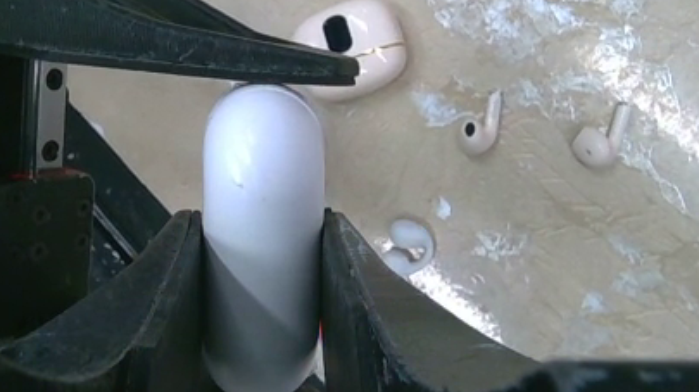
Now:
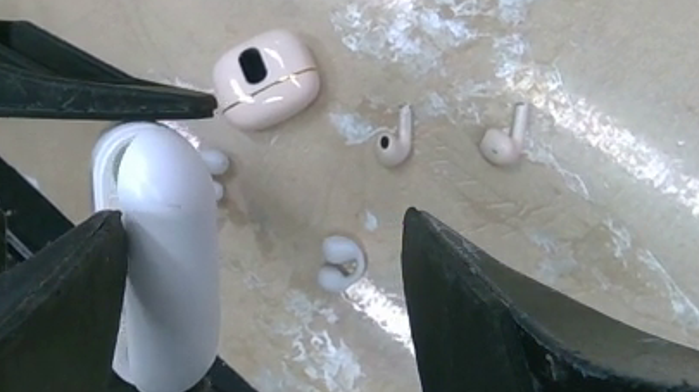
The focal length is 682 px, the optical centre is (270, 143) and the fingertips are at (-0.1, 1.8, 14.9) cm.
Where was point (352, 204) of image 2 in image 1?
[427, 189]
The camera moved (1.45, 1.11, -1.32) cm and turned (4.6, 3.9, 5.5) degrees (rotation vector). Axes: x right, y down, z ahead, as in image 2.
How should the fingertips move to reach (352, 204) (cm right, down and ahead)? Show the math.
Same point in image 1: (427, 189)
Lens distortion: small
Corrected for the turn = (427, 189) rotated by (-4.6, -3.9, -5.5) degrees = (386, 230)
Shift in x = 386 - 352 = 34 px
Pixels from centre = 386 - 270 = 116 px
Depth = (focal length · move right - pixels from centre · move ahead) / shift = (682 · 1.45 - 116 · (-1.32)) / 34 = (988.9 - (-153.12)) / 34 = 1142.02 / 34 = 33.6 cm
Right of the camera = (x - centre x) · depth / focal length = (352 - 270) · 33.6 / 682 = 4.0 cm
Down from the camera = (y - centre y) · depth / focal length = (204 - 143) · 33.6 / 682 = 3.0 cm
Offset = (right, down, depth) - fingertips = (4.0, 3.0, 33.6) - (-0.1, 1.8, 14.9) = (4.1, 1.2, 18.7) cm
Between the fingers? no
